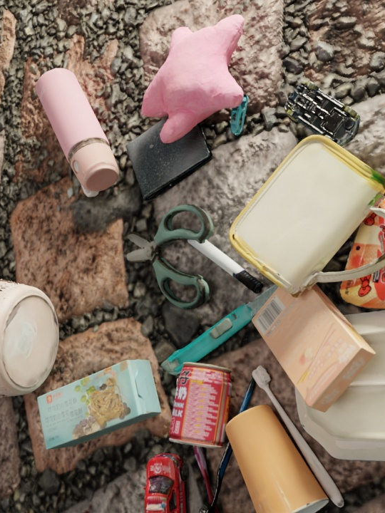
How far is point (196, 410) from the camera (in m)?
0.75
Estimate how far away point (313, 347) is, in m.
0.70
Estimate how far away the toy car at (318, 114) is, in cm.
77.7
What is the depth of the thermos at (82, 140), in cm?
97.4
